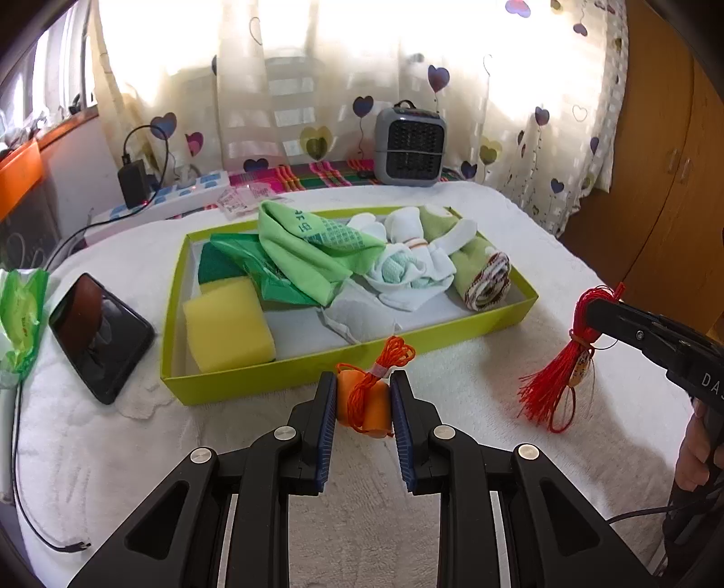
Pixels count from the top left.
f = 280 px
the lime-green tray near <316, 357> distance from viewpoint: 0.145 metres
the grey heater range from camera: 0.377 metres
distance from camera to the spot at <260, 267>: 0.160 metres
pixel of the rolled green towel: <487, 276>
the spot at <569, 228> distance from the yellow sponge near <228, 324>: 1.087 metres
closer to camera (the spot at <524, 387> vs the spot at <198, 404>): The spot at <198, 404>
